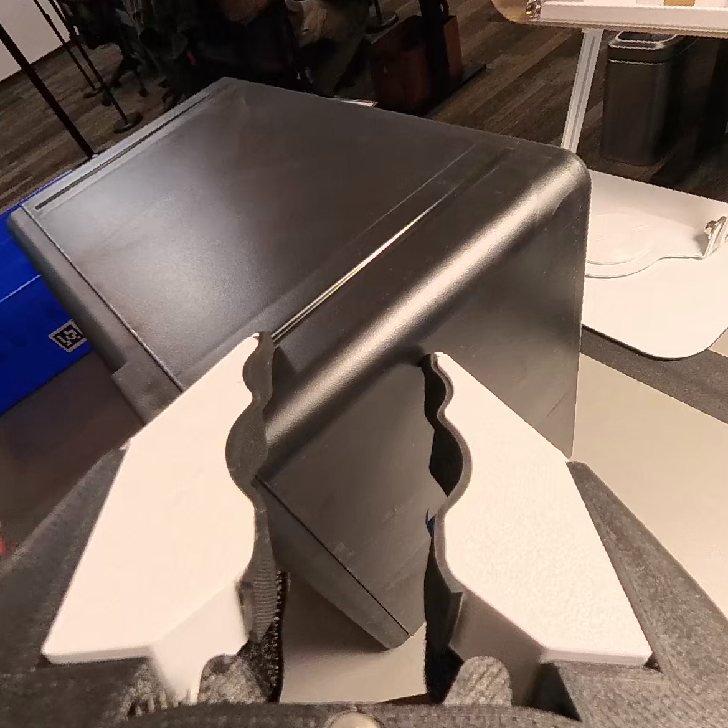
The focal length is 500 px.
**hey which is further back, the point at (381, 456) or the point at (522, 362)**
point at (522, 362)

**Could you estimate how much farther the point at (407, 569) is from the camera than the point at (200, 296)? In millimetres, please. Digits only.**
45

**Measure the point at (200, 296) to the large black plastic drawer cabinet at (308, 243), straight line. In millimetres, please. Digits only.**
43

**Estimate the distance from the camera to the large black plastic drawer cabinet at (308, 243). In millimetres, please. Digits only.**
182

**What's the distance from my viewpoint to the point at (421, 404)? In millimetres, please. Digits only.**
166

